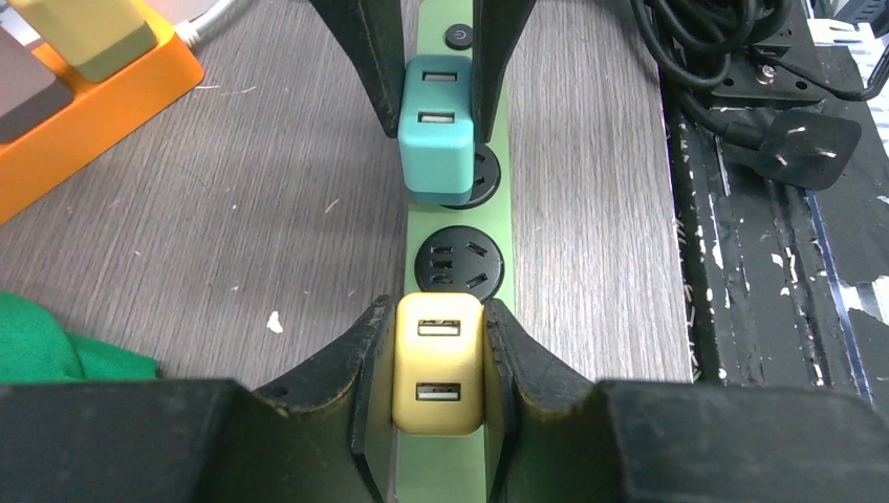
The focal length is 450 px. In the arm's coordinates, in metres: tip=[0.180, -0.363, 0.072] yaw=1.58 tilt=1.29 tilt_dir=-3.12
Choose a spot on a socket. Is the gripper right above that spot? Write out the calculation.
Socket: pixel (458, 266)
Going straight down, the gripper lands at: (436, 308)
Error right in the image ~ 0.008 m
Error up in the image ~ 0.026 m
Image right, in the arm's axes = (cos(yaw), sin(yaw)) = (cos(1.58), sin(1.58)) = (-0.009, 1.000)
Image up, in the arm's axes = (-sin(yaw), cos(yaw)) = (-1.000, -0.009)
Move = error right * image right + error up * image up = 0.008 * (-0.009, 1.000) + 0.026 * (-1.000, -0.009) = (-0.026, 0.008) m
Target = tip + move = (0.180, -0.363) + (-0.026, 0.008) = (0.154, -0.355) m
Length of the move = sqrt((-0.026)**2 + 0.008**2) = 0.027 m
Lined up (within 0.02 m)? 0.027 >= 0.02, so no
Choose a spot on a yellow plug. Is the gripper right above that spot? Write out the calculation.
Yellow plug: pixel (439, 385)
Going straight down, the gripper lands at: (436, 308)
Error right in the image ~ 0.002 m
Error up in the image ~ -0.026 m
Image right, in the arm's axes = (cos(yaw), sin(yaw)) = (cos(1.58), sin(1.58)) = (-0.009, 1.000)
Image up, in the arm's axes = (-sin(yaw), cos(yaw)) = (-1.000, -0.009)
Move = error right * image right + error up * image up = 0.002 * (-0.009, 1.000) + (-0.026) * (-1.000, -0.009) = (0.026, 0.002) m
Target = tip + move = (0.180, -0.363) + (0.026, 0.002) = (0.206, -0.361) m
Length of the move = sqrt(0.026**2 + 0.002**2) = 0.026 m
Lined up (within 0.02 m)? 0.026 >= 0.02, so no
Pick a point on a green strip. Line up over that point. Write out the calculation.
Green strip: pixel (439, 477)
Going straight down, the gripper lands at: (436, 308)
Error right in the image ~ 0.000 m
Error up in the image ~ -0.051 m
Image right, in the arm's axes = (cos(yaw), sin(yaw)) = (cos(1.58), sin(1.58)) = (-0.009, 1.000)
Image up, in the arm's axes = (-sin(yaw), cos(yaw)) = (-1.000, -0.009)
Move = error right * image right + error up * image up = 0.000 * (-0.009, 1.000) + (-0.051) * (-1.000, -0.009) = (0.051, 0.000) m
Target = tip + move = (0.180, -0.363) + (0.051, 0.000) = (0.231, -0.363) m
Length of the move = sqrt(0.051**2 + 0.000**2) = 0.051 m
Lined up before the move (within 0.02 m)? 0.051 >= 0.02, so no
